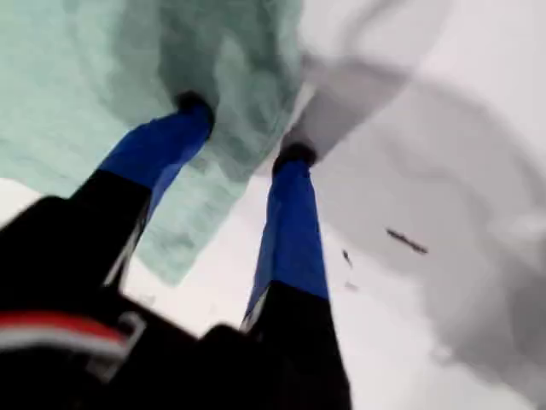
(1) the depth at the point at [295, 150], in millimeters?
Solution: 141
